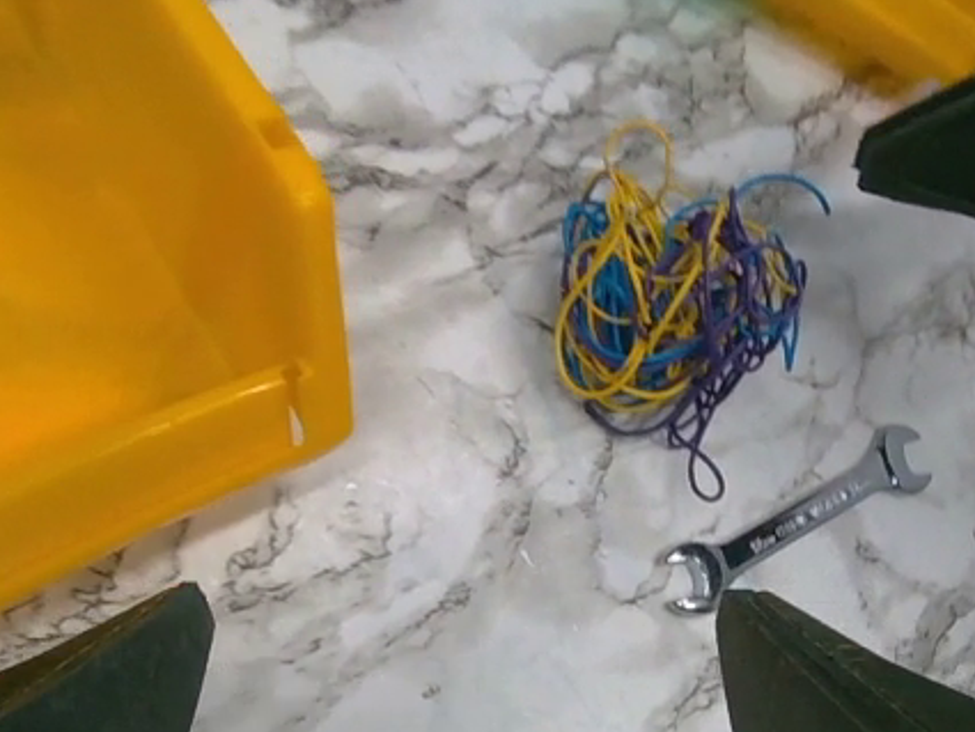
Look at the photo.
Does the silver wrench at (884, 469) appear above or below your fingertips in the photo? Above
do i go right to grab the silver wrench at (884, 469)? Yep
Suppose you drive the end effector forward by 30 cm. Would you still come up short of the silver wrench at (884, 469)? Nope
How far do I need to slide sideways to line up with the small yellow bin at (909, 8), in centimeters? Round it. 18 cm to the right
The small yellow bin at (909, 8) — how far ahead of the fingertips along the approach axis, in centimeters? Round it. Approximately 33 cm
